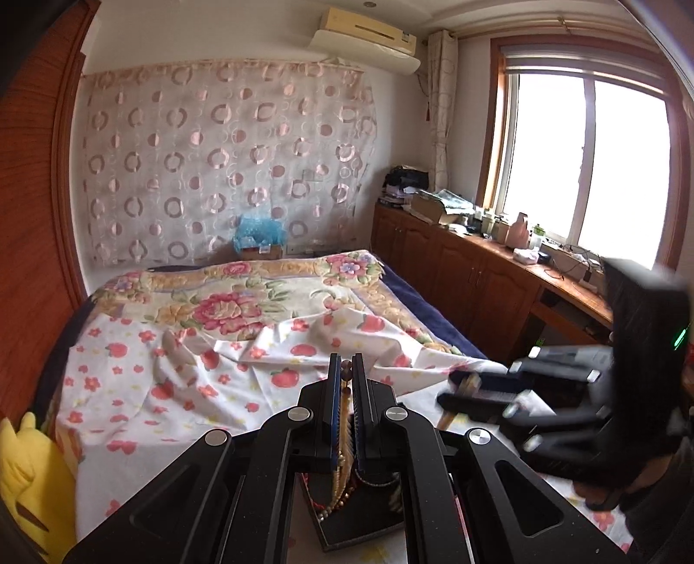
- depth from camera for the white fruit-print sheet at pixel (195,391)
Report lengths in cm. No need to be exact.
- Its depth is about 55 centimetres.
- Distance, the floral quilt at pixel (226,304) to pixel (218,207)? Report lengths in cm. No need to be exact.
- Straight line: 103 centimetres.
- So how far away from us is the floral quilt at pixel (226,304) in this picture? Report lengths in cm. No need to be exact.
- The floral quilt at pixel (226,304) sits about 99 centimetres away.
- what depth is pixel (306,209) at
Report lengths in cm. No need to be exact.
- I'd say 195 centimetres.
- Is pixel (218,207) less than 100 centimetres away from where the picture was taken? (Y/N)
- N
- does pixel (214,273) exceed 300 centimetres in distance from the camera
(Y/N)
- N
